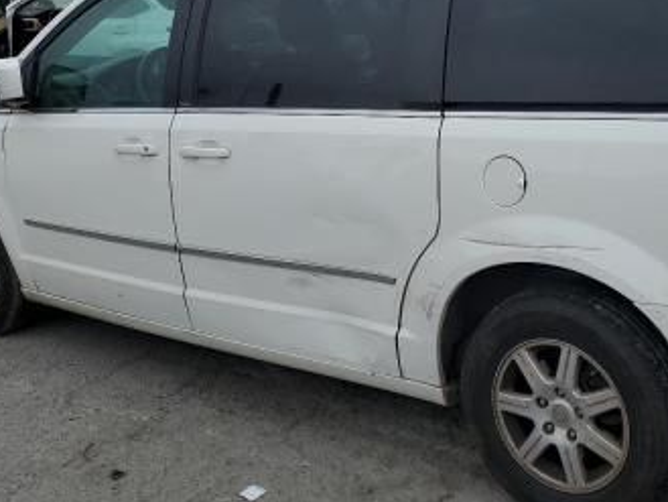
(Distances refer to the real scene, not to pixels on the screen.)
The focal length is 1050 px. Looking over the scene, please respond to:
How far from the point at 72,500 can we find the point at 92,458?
0.30m

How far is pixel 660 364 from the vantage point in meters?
2.82

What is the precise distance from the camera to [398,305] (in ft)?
11.0

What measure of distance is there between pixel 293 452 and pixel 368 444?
0.27 m

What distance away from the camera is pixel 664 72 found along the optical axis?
2.70 m

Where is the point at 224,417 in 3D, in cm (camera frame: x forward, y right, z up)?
(414, -41, -63)

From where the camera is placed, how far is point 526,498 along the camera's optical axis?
3.22 metres

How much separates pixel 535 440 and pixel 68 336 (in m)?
2.71

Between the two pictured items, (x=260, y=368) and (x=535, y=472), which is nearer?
(x=535, y=472)

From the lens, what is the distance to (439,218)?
3145 mm

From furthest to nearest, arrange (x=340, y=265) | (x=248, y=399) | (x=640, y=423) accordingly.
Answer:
1. (x=248, y=399)
2. (x=340, y=265)
3. (x=640, y=423)

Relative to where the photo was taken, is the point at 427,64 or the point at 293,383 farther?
the point at 293,383

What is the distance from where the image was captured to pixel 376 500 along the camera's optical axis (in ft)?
11.2

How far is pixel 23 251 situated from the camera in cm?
475

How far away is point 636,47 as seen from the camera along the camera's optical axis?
2.76 metres

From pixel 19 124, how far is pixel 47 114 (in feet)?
0.63

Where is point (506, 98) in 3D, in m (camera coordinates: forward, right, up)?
(3.00, 0.50, 0.44)

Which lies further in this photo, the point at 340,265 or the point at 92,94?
the point at 92,94

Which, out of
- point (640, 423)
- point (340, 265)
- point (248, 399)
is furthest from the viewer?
point (248, 399)

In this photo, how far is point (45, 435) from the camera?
162 inches

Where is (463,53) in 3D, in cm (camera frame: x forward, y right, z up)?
(311, 39, 60)

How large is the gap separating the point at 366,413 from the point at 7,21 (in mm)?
8414

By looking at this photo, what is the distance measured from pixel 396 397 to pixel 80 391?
1.33 meters
